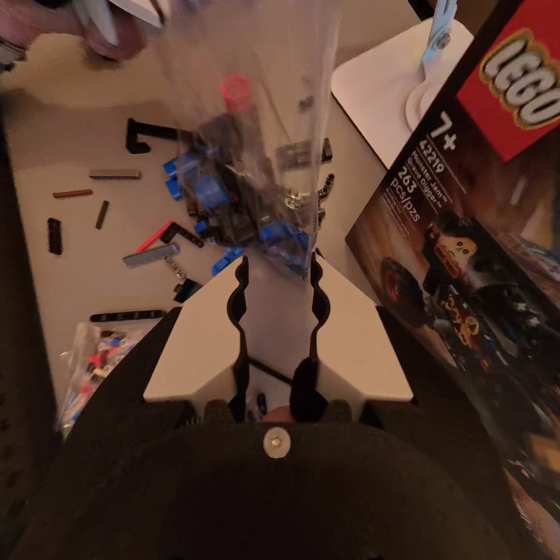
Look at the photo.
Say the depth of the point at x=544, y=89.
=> The camera is 6.0 cm from the point at x=544, y=89.
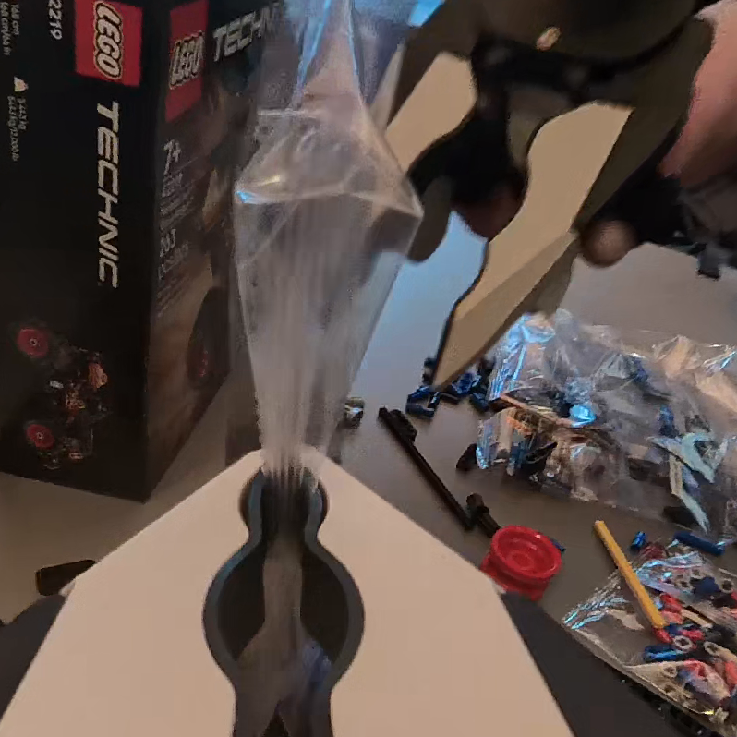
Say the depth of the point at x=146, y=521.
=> The camera is 30.8 cm from the point at x=146, y=521.
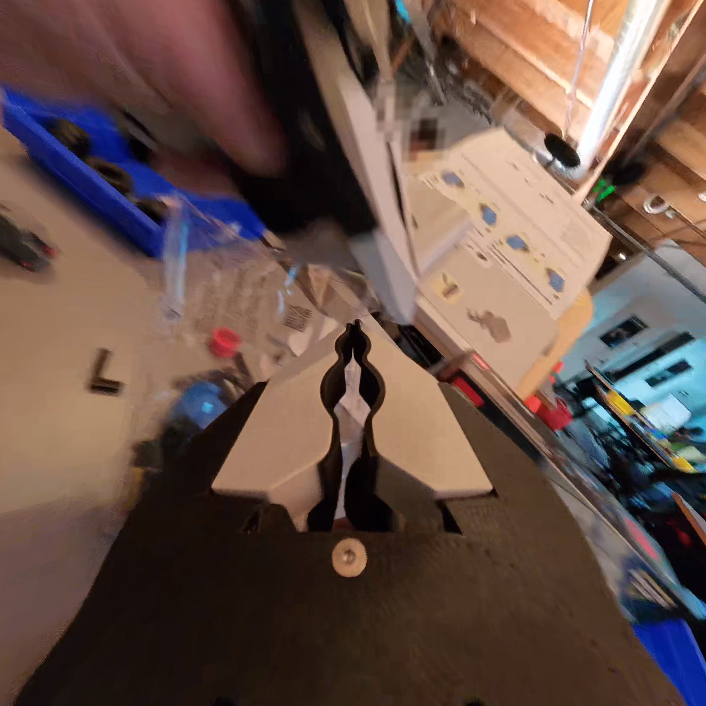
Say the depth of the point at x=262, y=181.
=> The camera is 10.2 cm from the point at x=262, y=181.
